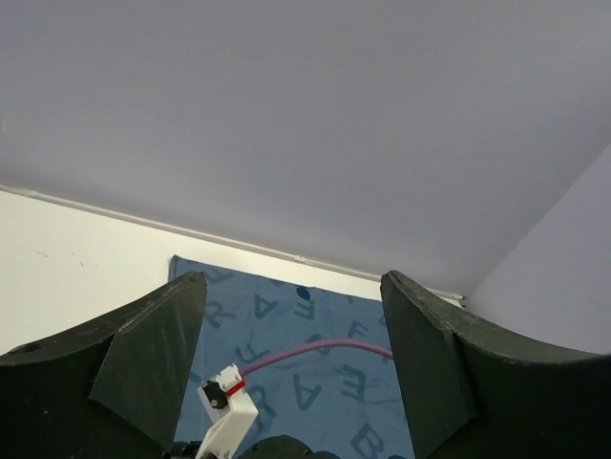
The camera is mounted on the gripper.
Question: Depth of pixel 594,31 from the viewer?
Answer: Roughly 0.673m.

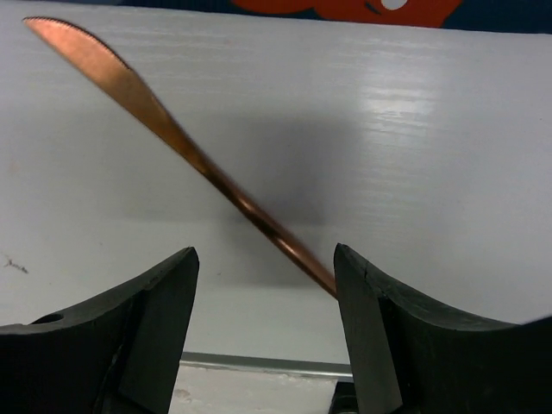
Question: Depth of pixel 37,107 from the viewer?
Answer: Roughly 0.138m.

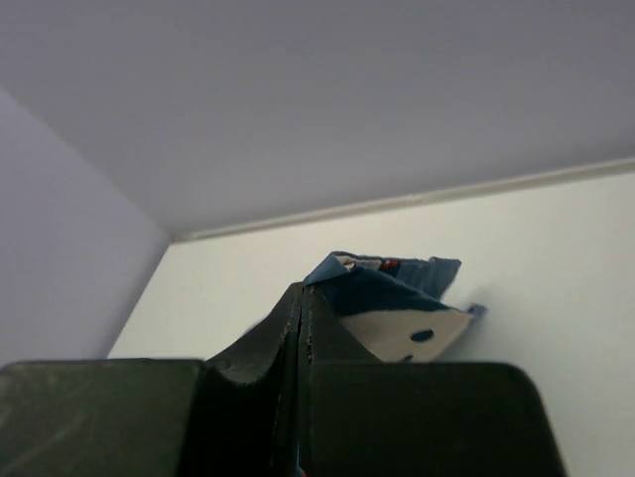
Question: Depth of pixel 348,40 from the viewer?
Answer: Roughly 0.501m.

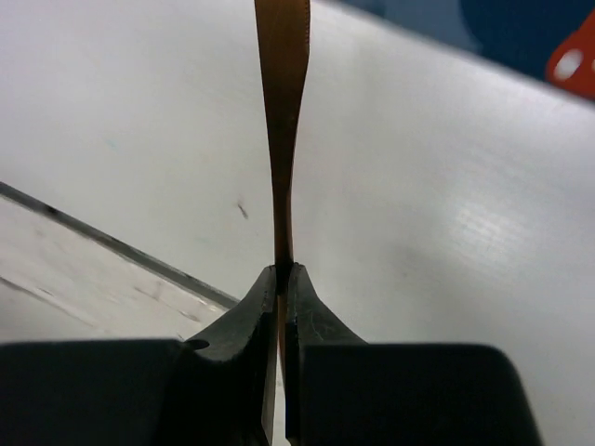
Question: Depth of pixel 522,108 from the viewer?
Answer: Roughly 0.180m.

